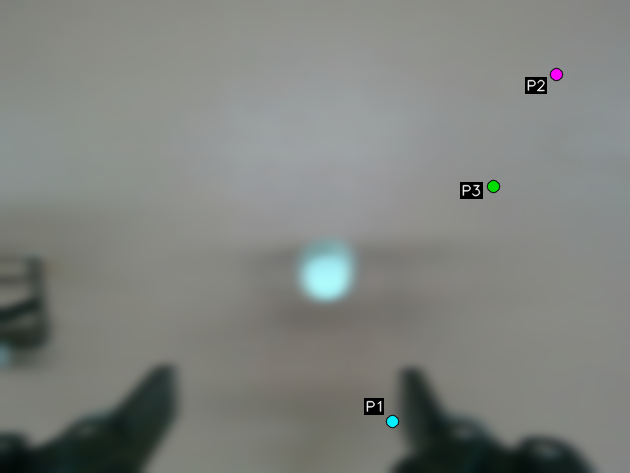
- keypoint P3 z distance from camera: 521 mm
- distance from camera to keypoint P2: 500 mm
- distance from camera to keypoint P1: 569 mm
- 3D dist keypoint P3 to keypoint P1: 372 mm
